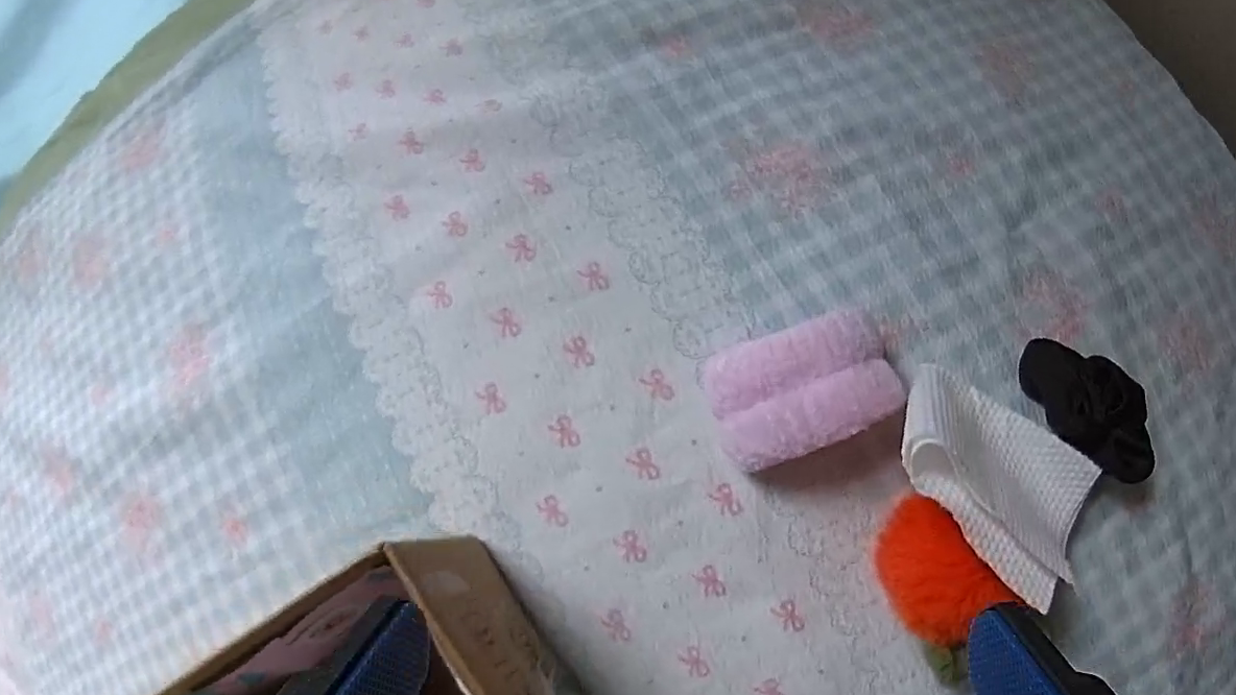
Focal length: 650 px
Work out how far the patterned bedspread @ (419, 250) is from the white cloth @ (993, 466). Approximately 300mm
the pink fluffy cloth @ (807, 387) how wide Approximately 50mm
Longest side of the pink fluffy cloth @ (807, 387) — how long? Approximately 75mm
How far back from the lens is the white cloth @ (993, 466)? Approximately 262mm
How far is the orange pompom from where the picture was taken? Approximately 236mm
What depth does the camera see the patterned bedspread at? Approximately 306mm
